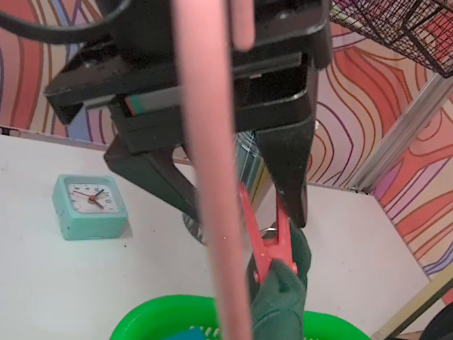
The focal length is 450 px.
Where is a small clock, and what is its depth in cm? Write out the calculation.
Location: (91, 207)
Edge pixels: (90, 175), (90, 240)
Span in pixels = 240 - 175 = 65 px
Physical span: about 6.8 cm
Distance = focal length * physical span / span in pixels = 450 * 6.8 / 65 = 47.1 cm
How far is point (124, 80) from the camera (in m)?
0.162
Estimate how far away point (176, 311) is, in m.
0.349
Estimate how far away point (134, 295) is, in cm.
45.2
